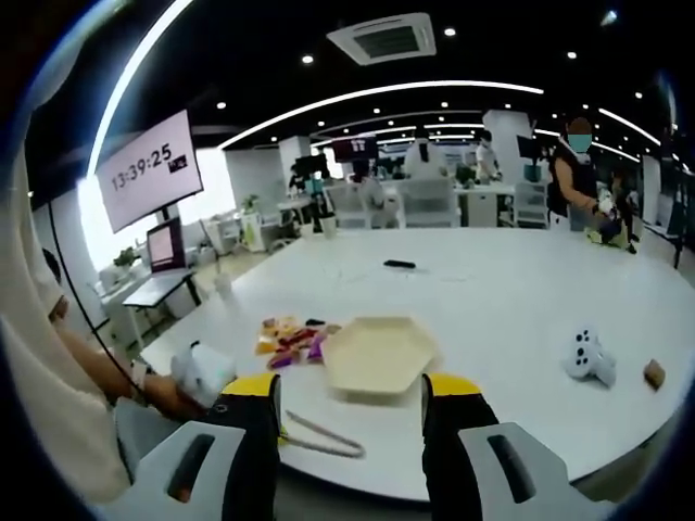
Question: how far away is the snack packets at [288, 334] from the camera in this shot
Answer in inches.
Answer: Approximately 20.2 inches.

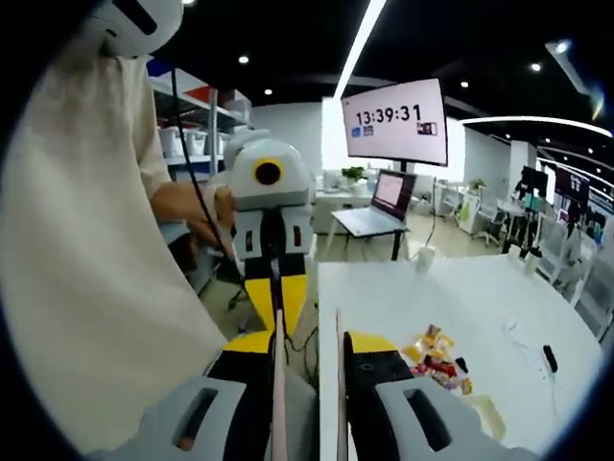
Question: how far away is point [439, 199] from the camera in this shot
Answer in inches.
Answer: Approximately 154.1 inches.

